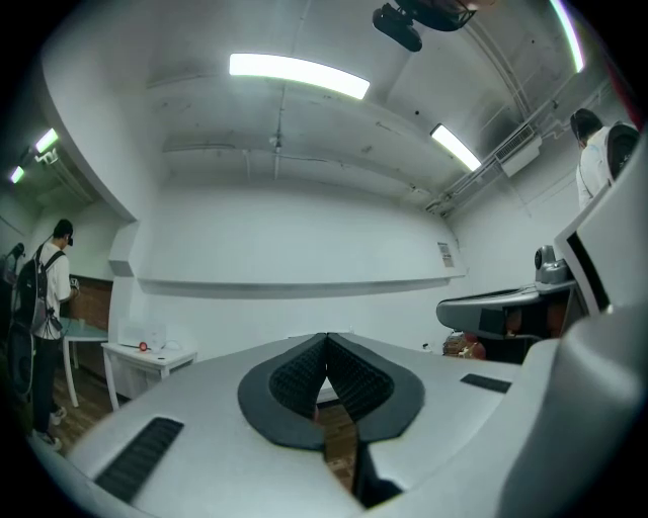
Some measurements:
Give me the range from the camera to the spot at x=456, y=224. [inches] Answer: 119.9 inches
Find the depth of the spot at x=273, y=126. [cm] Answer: 152.2 centimeters
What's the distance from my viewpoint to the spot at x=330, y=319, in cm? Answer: 172.2 centimeters
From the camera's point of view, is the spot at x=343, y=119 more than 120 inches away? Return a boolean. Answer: False
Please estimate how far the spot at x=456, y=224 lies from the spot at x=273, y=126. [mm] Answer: 4222 millimeters
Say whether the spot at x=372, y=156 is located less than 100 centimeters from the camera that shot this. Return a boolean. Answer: False
